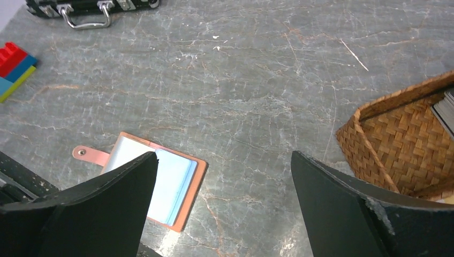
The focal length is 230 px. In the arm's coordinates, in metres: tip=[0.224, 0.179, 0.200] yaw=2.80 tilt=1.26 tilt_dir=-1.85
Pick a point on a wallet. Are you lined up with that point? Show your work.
Wallet: at (182, 168)
Where the gripper would land if it went straight down: (251, 189)
Error right in the image ≈ -0.098 m
Error up in the image ≈ 0.030 m
Image right, in the arm's axes = (cos(yaw), sin(yaw)) = (cos(2.80), sin(2.80)) = (-0.942, 0.335)
Image up, in the arm's axes = (-sin(yaw), cos(yaw)) = (-0.335, -0.942)
Move = error right · image right + error up · image up = -0.098 · (-0.942, 0.335) + 0.030 · (-0.335, -0.942) = (0.082, -0.061) m
Target = tip + move = (0.224, 0.179) + (0.082, -0.061) = (0.306, 0.118) m
Distance to move = √(0.082² + (-0.061)²) = 0.102 m
Lined up (within 0.02 m)? 0.102 ≥ 0.02, so no
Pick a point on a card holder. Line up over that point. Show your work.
Card holder: at (85, 153)
Where the gripper would land if it went straight down: (251, 189)
Error right in the image ≈ -0.273 m
Error up in the image ≈ 0.062 m
Image right, in the arm's axes = (cos(yaw), sin(yaw)) = (cos(2.80), sin(2.80)) = (-0.942, 0.335)
Image up, in the arm's axes = (-sin(yaw), cos(yaw)) = (-0.335, -0.942)
Move = error right · image right + error up · image up = -0.273 · (-0.942, 0.335) + 0.062 · (-0.335, -0.942) = (0.236, -0.150) m
Target = tip + move = (0.224, 0.179) + (0.236, -0.150) = (0.460, 0.029) m
Distance to move = √(0.236² + (-0.150)²) = 0.280 m
Already lined up (within 0.02 m)? 0.280 ≥ 0.02, so no
